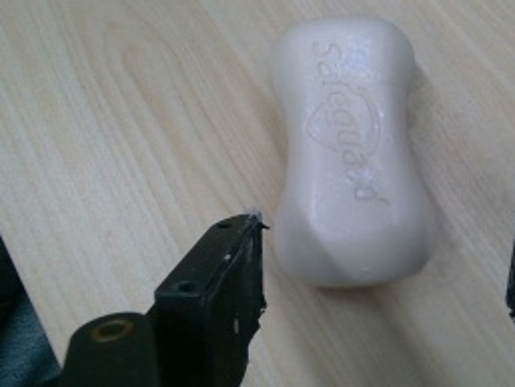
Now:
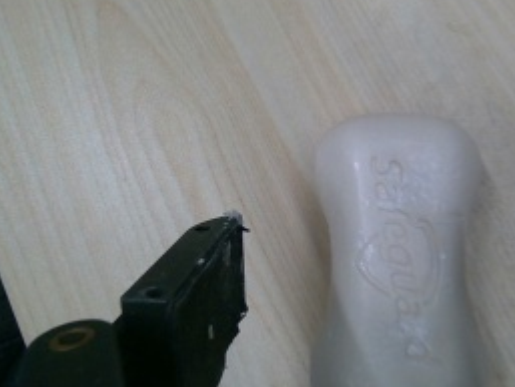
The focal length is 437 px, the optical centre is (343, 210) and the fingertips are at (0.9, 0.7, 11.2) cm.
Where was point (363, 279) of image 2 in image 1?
[313, 141]
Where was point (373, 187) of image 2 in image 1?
[316, 66]
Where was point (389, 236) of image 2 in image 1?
[333, 104]
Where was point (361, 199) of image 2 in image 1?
[307, 77]
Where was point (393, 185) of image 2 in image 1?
[334, 63]
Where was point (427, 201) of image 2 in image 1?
[365, 73]
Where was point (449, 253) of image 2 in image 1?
[388, 113]
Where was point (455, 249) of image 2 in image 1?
[393, 110]
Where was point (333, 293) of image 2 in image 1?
[290, 162]
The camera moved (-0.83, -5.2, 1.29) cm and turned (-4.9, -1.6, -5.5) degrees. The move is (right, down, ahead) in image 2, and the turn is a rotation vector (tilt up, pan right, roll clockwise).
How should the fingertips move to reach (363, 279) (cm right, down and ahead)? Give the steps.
Same point in image 1: (313, 141)
Lens distortion: small
With the camera's turn undone = (313, 141) rotated by (4.9, 1.6, 5.5) degrees = (333, 100)
Shift in y = 100 - 279 = -179 px
Pixels from centre = 100 - 210 = -110 px
Depth = (focal length · move down - pixels from centre · move ahead) / shift = (437 · (-5.2) - (-110) · 1.29) / (-179) = (-2272.4 - (-141.9)) / (-179) = -2130.5 / (-179) = 11.9 cm
Right of the camera = (x - centre x) · depth / focal length = (363 - 343) · 11.9 / 437 = 0.5 cm
Down from the camera = (y - centre y) · depth / focal length = (279 - 210) · 11.9 / 437 = 1.9 cm
Offset = (right, down, depth) - fingertips = (0.5, 1.9, 11.9) - (0.9, 0.7, 11.2) = (-0.4, 1.2, 0.7) cm
If I closed now, would that point be between the fingertips? maybe
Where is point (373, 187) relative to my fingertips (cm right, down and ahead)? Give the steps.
Same point in image 1: (316, 66)
Lens distortion: small
With the camera's turn undone = (316, 66) rotated by (4.9, 1.6, 5.5) degrees = (344, 22)
Shift in y = 22 - 187 = -165 px
Pixels from centre = 22 - 210 = -188 px
Depth = (focal length · move down - pixels from centre · move ahead) / shift = (437 · (-5.2) - (-188) · 1.29) / (-165) = (-2272.4 - (-242.52)) / (-165) = -2029.88 / (-165) = 12.3 cm
Right of the camera = (x - centre x) · depth / focal length = (373 - 343) · 12.3 / 437 = 0.8 cm
Down from the camera = (y - centre y) · depth / focal length = (187 - 210) · 12.3 / 437 = -0.6 cm
Offset = (right, down, depth) - fingertips = (0.8, -0.6, 12.3) - (0.9, 0.7, 11.2) = (-0.1, -1.3, 1.1) cm
If I closed now, would that point be between the fingertips? maybe
